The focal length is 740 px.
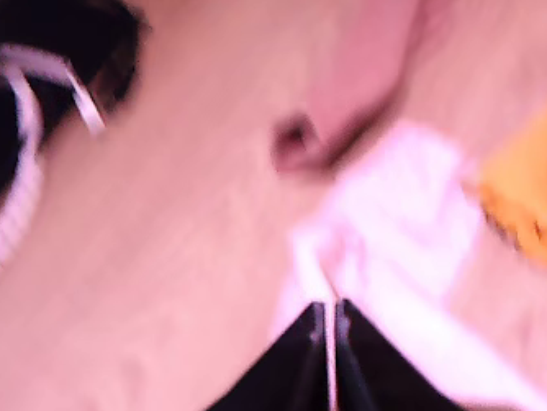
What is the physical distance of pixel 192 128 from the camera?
484mm

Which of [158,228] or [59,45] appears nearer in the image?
[158,228]

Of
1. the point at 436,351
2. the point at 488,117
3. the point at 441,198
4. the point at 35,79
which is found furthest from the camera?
the point at 35,79

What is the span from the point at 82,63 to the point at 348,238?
0.962ft

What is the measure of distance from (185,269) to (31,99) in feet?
0.622

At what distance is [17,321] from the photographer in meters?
0.452

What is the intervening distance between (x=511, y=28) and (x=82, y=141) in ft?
0.957

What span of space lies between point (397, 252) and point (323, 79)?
0.429ft

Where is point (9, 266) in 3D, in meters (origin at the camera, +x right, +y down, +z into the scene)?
(-0.166, 0.038, 0.478)

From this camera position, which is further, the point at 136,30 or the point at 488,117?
the point at 136,30

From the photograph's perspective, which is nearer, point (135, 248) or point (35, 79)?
point (135, 248)

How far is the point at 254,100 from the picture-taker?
18.79 inches

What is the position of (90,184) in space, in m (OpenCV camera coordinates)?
(-0.119, -0.014, 0.490)

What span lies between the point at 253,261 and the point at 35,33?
0.942ft

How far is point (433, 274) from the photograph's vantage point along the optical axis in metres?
0.363

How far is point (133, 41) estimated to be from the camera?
1.786ft

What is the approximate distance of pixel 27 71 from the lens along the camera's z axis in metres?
0.551

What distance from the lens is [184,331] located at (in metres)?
0.408

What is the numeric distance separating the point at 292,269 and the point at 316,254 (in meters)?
0.094

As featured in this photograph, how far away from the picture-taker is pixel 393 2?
46.2cm

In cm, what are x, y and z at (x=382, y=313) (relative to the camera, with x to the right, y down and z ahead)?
(4.9, 4.8, 33.3)

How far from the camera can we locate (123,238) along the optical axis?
0.457 m

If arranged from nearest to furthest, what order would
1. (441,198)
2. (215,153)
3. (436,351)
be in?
(436,351) → (441,198) → (215,153)
